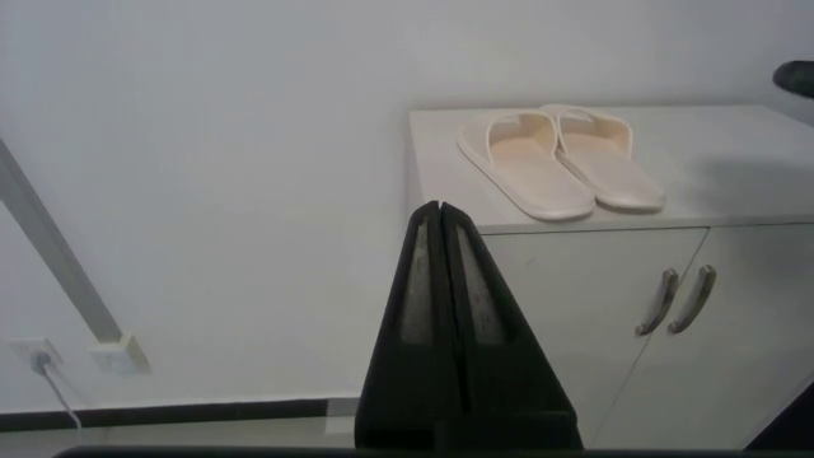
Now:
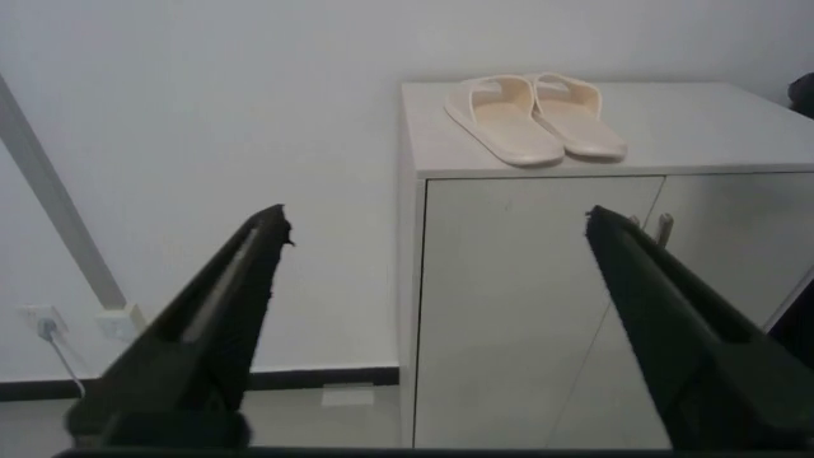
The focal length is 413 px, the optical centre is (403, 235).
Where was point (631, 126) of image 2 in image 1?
[664, 163]
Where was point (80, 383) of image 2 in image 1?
[74, 414]
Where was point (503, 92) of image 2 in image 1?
[521, 125]
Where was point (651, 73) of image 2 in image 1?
[680, 95]
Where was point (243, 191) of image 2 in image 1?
[241, 223]
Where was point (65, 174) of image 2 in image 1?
[53, 208]
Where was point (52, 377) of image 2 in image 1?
[45, 408]
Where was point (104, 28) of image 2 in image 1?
[89, 57]
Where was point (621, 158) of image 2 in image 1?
[659, 209]
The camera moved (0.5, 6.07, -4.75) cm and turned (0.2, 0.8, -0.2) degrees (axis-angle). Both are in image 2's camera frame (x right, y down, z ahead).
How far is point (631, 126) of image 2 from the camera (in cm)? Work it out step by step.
Same point in image 1: (664, 163)
Lens distortion: small
Corrected for the turn = (664, 163) rotated by (-0.2, -0.8, 0.2) degrees = (656, 166)
Parallax in y = 166 - 126 = 40 px
Pixels from centre = 166 - 235 = -69 px
Depth = (focal length × move down - pixels from centre × move ahead) / parallax = (413 × 6.07 - (-69) × (-4.75)) / 40 = (2506.91 - 327.75) / 40 = 2179.16 / 40 = 54.5 cm
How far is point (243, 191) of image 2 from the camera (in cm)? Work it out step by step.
Same point in image 1: (241, 223)
Lens distortion: small
Corrected for the turn = (241, 223) rotated by (-0.2, -0.8, 0.2) degrees = (234, 224)
Parallax in y = 224 - 191 = 33 px
Pixels from centre = 224 - 235 = -11 px
Depth = (focal length × move down - pixels from centre × move ahead) / parallax = (413 × 6.07 - (-11) × (-4.75)) / 33 = (2506.91 - 52.25) / 33 = 2454.66 / 33 = 74.4 cm
